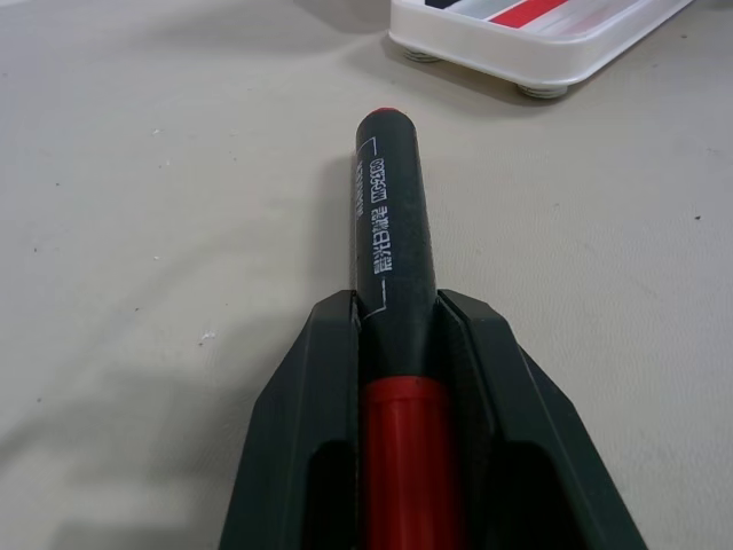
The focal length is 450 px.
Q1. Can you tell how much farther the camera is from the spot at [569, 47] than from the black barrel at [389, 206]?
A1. 0.045 meters

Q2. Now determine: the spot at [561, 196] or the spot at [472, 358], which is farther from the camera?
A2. the spot at [561, 196]

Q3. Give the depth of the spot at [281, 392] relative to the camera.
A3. 0.066 meters

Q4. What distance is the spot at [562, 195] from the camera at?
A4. 0.132 meters

